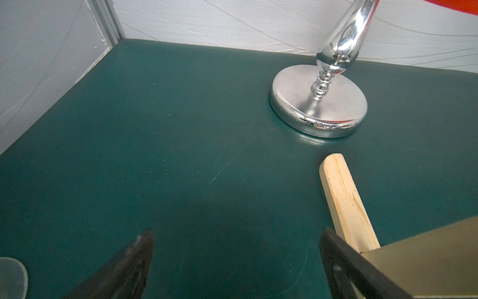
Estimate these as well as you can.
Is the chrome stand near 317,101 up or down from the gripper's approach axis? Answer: up
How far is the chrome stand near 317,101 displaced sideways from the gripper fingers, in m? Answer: right by 0.118
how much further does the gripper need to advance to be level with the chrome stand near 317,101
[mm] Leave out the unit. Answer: 183
